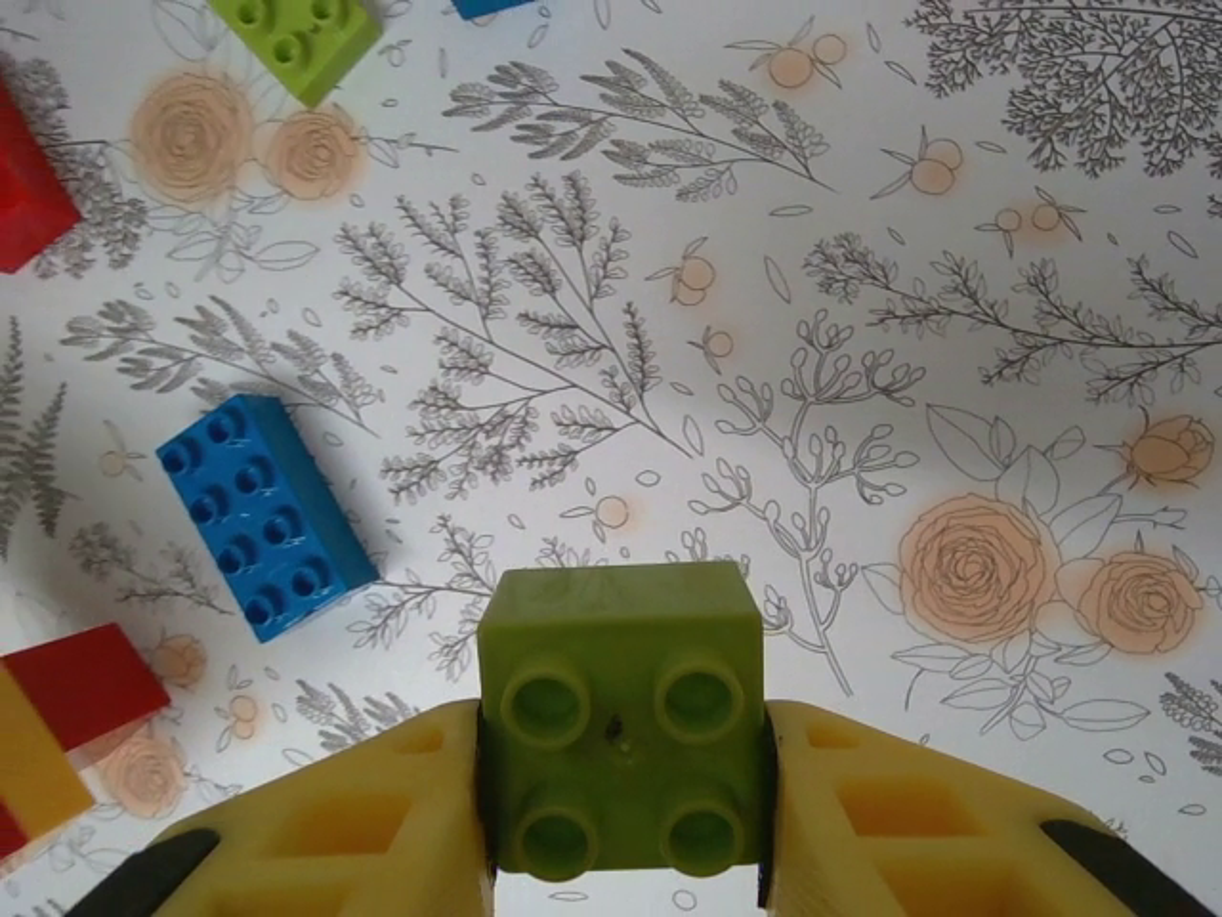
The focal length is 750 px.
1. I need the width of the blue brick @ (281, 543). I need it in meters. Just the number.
0.04
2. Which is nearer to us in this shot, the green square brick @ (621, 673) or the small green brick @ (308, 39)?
green square brick
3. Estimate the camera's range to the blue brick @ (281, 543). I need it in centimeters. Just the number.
20
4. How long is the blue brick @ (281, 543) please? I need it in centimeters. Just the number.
6
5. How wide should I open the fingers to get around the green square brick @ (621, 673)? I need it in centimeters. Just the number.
3
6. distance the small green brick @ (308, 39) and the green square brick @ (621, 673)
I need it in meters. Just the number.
0.21
